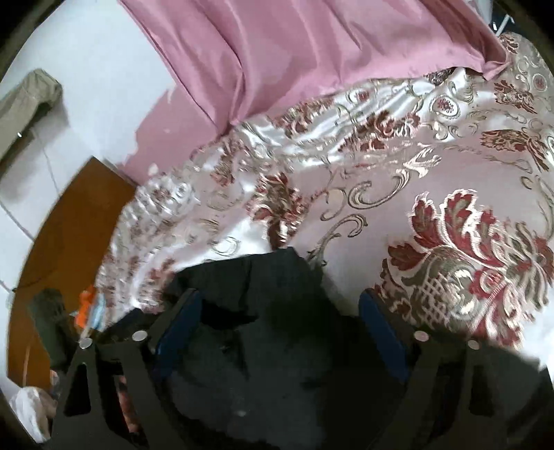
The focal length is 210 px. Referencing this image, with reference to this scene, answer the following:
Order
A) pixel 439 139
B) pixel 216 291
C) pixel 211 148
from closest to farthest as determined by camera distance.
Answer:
pixel 216 291 → pixel 439 139 → pixel 211 148

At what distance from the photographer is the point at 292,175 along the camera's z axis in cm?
37.5

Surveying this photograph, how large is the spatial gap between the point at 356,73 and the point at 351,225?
0.598 m

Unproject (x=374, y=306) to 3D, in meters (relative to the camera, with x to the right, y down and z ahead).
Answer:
(0.047, 0.036, 0.094)

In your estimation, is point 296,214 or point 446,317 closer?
point 446,317

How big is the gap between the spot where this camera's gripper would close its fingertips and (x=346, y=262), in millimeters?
79

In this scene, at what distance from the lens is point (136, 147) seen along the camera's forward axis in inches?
36.39

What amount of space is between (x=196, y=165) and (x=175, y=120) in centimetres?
39.2

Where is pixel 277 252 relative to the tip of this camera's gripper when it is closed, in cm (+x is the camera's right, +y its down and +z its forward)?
(-0.3, -1.6, 10.1)

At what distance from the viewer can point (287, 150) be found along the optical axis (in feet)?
1.459

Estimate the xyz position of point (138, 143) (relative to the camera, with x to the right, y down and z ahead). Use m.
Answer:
(-0.761, -0.487, 0.899)

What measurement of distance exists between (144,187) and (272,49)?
0.855 meters

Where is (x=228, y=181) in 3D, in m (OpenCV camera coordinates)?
(-0.121, -0.123, 0.493)

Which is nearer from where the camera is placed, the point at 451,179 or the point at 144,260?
the point at 451,179

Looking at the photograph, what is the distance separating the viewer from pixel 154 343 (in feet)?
0.212

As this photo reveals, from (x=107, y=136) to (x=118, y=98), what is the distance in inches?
11.07

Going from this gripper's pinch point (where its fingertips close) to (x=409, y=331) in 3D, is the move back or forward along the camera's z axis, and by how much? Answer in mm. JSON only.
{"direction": "back", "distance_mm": 58}

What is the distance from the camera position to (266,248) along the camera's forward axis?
264mm

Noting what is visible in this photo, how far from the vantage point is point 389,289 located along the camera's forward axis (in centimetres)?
13.9

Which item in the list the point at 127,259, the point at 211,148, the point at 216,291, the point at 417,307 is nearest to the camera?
the point at 417,307

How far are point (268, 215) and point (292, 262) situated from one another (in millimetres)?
88

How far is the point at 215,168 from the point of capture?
56.3cm

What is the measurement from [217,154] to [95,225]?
86.6cm

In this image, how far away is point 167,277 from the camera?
311mm

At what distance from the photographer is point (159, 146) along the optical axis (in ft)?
3.025

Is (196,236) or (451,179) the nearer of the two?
(451,179)

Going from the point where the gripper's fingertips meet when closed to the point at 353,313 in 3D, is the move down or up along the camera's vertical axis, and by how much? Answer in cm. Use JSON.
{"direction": "down", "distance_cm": 2.8}
